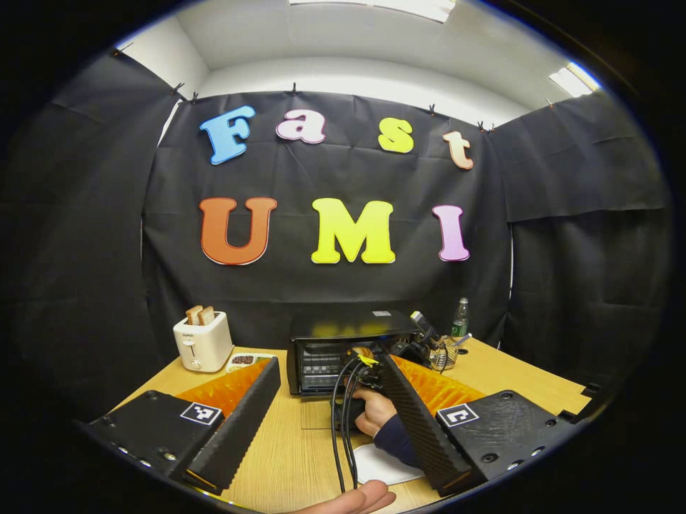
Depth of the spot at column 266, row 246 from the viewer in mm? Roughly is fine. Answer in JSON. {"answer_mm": 787}
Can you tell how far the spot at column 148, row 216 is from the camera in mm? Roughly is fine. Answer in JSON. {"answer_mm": 613}
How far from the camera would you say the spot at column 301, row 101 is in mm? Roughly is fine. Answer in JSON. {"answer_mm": 842}
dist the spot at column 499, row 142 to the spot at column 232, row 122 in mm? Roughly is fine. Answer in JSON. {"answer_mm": 1396}
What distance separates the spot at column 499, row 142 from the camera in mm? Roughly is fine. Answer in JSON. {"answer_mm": 914}
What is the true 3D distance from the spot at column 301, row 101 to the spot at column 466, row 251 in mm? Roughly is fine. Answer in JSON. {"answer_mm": 1105}
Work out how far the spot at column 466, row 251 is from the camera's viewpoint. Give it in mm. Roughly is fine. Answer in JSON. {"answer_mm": 908}
